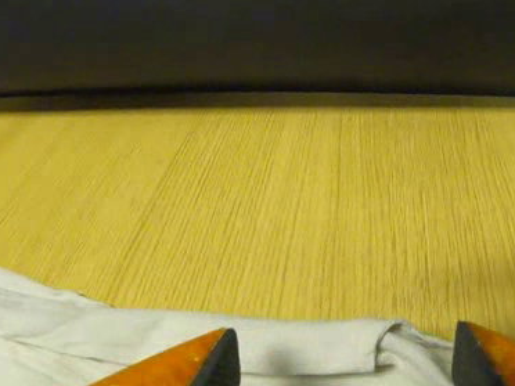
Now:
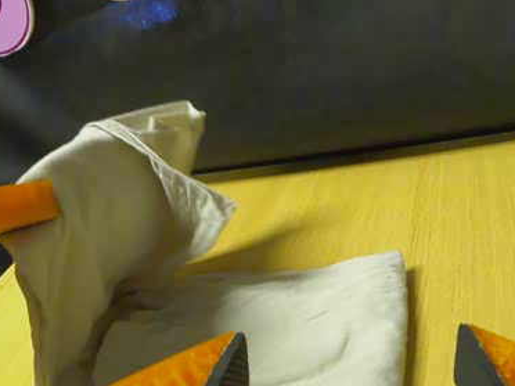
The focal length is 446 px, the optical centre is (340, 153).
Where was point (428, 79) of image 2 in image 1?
[210, 8]
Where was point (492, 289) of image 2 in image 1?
hidden
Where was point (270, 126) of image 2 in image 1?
[14, 58]
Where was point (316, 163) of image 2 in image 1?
[74, 112]
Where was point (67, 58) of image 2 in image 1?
out of view
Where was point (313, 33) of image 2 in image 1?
out of view
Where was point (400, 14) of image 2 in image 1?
out of view
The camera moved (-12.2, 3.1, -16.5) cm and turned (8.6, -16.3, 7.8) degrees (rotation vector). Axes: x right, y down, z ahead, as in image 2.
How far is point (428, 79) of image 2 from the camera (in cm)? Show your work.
In image 1: (210, 8)
Lens distortion: too large to triangulate
Estimated depth ≈ 51.4 cm
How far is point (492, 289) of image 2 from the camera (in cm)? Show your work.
In image 1: hidden, so can't triangulate
Estimated depth ≈ 35.3 cm
